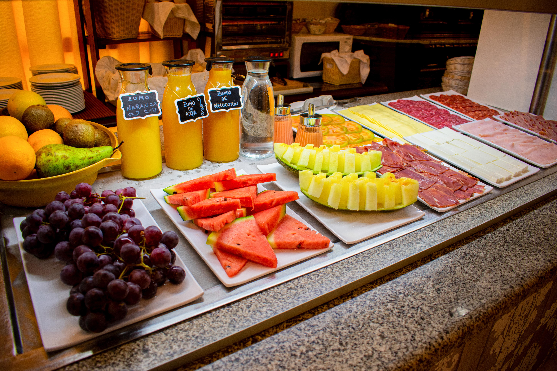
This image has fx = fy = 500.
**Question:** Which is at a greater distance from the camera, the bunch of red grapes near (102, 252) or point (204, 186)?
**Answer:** The more distant is point (204, 186).

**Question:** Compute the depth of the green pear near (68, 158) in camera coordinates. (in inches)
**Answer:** Close to 34.8 in.

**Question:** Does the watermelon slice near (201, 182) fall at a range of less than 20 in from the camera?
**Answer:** No

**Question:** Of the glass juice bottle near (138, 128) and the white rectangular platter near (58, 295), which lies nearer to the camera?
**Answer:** The white rectangular platter, I think.

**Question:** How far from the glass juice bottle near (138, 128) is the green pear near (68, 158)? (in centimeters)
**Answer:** Straight line: 15.2 cm.

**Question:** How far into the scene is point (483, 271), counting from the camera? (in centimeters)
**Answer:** It's 87.5 cm away.

